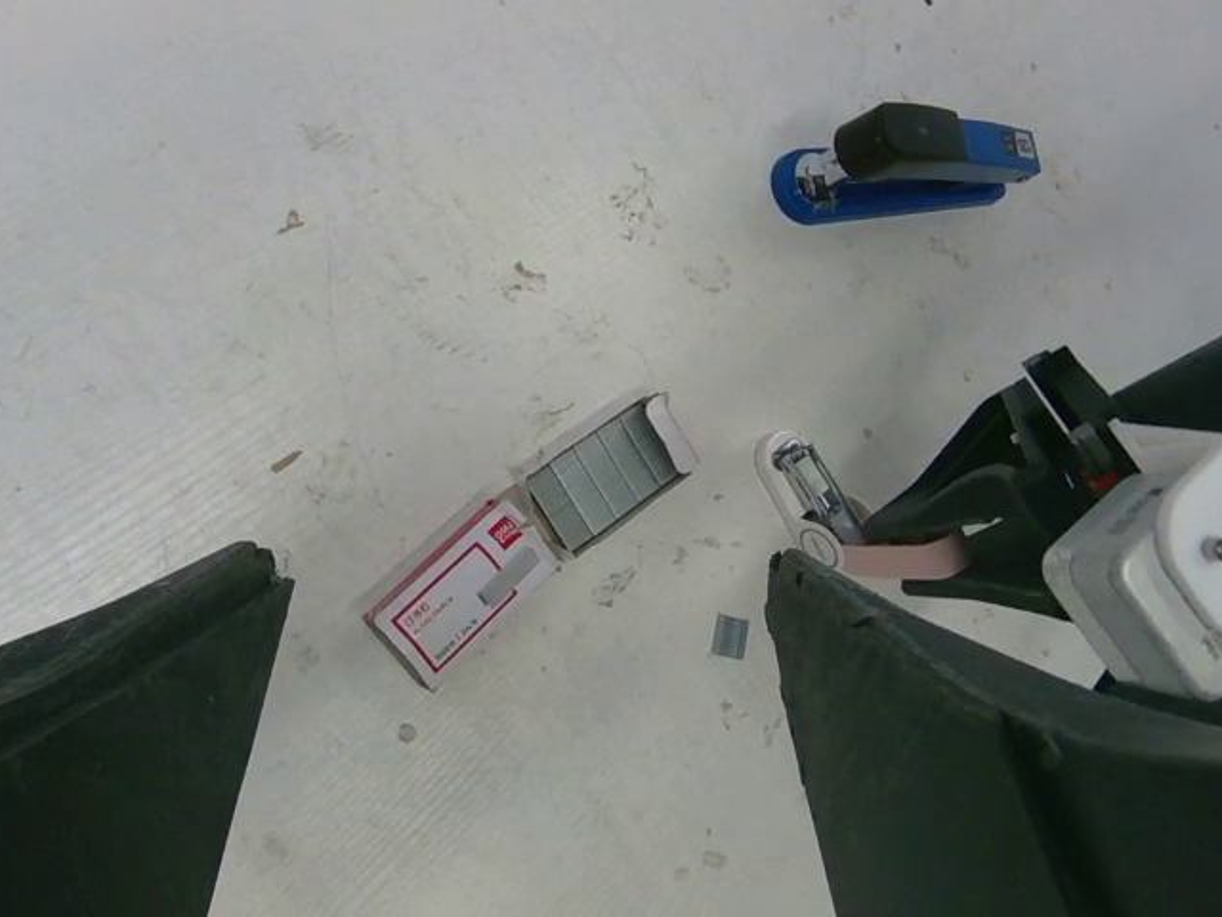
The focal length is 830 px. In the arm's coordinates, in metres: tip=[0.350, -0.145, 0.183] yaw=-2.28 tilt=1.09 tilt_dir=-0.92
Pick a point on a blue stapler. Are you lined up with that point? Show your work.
Blue stapler: pixel (913, 161)
Spot straight below the gripper: (362, 585)
Gap right in the image ≈ 0.221 m
Gap up in the image ≈ 0.187 m
Image right, in the arm's axes = (cos(yaw), sin(yaw)) = (cos(-2.28), sin(-2.28)) = (-0.651, -0.759)
Image up, in the arm's axes = (-sin(yaw), cos(yaw)) = (0.759, -0.651)
Move = gap right * image right + gap up * image up = 0.221 * (-0.651, -0.759) + 0.187 * (0.759, -0.651) = (-0.002, -0.289) m
New position = tip + move = (0.350, -0.145) + (-0.002, -0.289) = (0.348, -0.434) m
Distance to move = sqrt((-0.002)^2 + (-0.289)^2) = 0.289 m
Lined up (within 0.02 m)? 0.289 >= 0.02, so no
